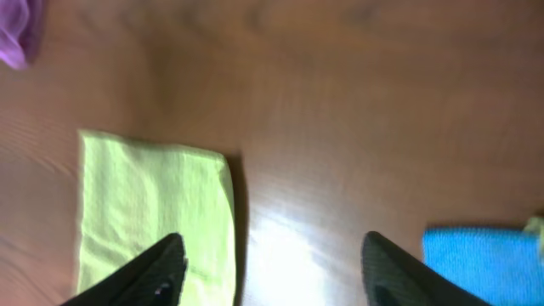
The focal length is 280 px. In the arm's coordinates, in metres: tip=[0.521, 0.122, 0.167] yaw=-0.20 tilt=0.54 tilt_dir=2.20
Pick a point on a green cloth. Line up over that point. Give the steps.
Green cloth: pixel (157, 192)
Spot straight below the gripper: (346, 177)
Gap right in the picture: about -0.240 m
Gap up in the picture: about -0.038 m
Picture right, in the arm's axes = (cos(yaw), sin(yaw)) = (cos(-0.20), sin(-0.20)) = (0.980, -0.199)
Picture up, in the arm's axes = (-sin(yaw), cos(yaw)) = (0.199, 0.980)
Move = gap right * picture right + gap up * picture up = -0.240 * (0.980, -0.199) + (-0.038) * (0.199, 0.980) = (-0.243, 0.011) m
Goal = tip + move = (0.521, 0.122) + (-0.243, 0.011) = (0.278, 0.133) m
Length of the move = sqrt((-0.243)^2 + 0.011^2) = 0.243 m
Lined up before the move (within 0.02 m)? 0.243 >= 0.02, so no
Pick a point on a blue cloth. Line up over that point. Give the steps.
Blue cloth: pixel (486, 258)
Spot straight below the gripper: (346, 177)
Gap right in the picture: about 0.106 m
Gap up in the picture: about -0.054 m
Picture right, in the arm's axes = (cos(yaw), sin(yaw)) = (cos(-0.20), sin(-0.20)) = (0.980, -0.199)
Picture up, in the arm's axes = (-sin(yaw), cos(yaw)) = (0.199, 0.980)
Move = gap right * picture right + gap up * picture up = 0.106 * (0.980, -0.199) + (-0.054) * (0.199, 0.980) = (0.093, -0.074) m
Goal = tip + move = (0.521, 0.122) + (0.093, -0.074) = (0.614, 0.048) m
Length of the move = sqrt(0.093^2 + (-0.074)^2) = 0.119 m
Lined up before the move (within 0.02 m)? 0.119 >= 0.02, so no
